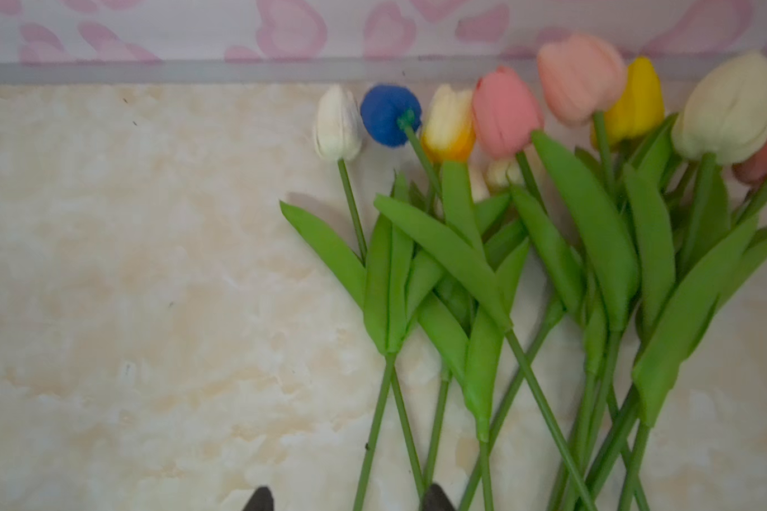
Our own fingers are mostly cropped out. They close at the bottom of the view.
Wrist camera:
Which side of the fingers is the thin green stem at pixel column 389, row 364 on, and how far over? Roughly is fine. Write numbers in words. One inch right.
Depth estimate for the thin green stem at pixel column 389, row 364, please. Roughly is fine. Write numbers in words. Nine inches.
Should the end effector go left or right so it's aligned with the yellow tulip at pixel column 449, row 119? Right.
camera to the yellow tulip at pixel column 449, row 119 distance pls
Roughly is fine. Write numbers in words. Nine inches.
